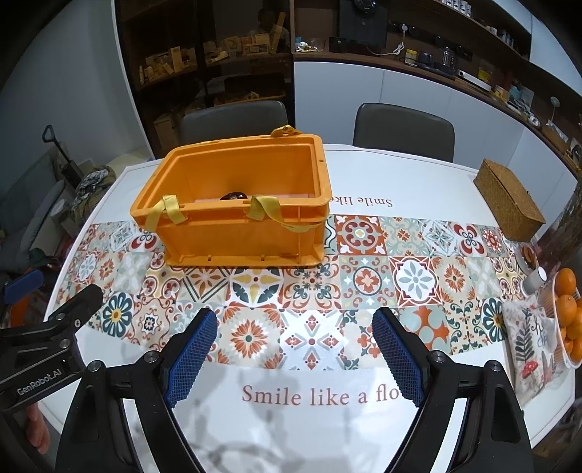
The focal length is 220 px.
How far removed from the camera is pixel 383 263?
0.376 m

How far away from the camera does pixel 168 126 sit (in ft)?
3.293

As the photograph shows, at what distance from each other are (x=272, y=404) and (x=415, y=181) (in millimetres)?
597

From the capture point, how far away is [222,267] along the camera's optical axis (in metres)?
0.380

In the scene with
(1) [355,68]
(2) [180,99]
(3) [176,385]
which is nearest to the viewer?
(3) [176,385]

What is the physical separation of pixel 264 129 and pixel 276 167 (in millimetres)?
340

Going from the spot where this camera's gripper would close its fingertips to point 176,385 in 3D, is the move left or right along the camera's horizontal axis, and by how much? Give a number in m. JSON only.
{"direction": "left", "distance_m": 0.047}

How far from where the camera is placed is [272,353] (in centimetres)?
29.5

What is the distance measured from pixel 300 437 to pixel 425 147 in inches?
32.42

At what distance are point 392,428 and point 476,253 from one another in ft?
1.310

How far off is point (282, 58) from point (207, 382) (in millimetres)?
1603

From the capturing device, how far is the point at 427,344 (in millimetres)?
286

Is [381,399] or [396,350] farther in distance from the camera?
[381,399]

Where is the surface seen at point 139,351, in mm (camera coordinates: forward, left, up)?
(284, 261, -170)

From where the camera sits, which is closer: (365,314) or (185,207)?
(185,207)

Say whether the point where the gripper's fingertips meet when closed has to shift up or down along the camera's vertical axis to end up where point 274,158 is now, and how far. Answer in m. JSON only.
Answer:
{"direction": "up", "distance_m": 0.208}

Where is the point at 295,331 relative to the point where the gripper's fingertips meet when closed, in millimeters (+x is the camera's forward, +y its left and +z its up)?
(184, 0, -81)

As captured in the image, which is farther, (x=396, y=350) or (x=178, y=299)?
(x=178, y=299)

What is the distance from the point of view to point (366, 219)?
43.8cm

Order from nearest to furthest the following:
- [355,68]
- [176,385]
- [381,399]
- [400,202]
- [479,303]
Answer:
1. [176,385]
2. [381,399]
3. [479,303]
4. [400,202]
5. [355,68]

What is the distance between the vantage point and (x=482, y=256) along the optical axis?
1.232 ft

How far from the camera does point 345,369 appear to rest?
0.277 meters

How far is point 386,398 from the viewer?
246mm

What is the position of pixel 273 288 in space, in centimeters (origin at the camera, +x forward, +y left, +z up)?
(35.5, 3.3, -6.1)

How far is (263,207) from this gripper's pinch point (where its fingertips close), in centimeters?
15.1

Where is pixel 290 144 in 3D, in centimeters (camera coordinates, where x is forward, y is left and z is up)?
(37.0, 0.6, 18.9)

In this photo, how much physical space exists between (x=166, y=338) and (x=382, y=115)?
2.548ft
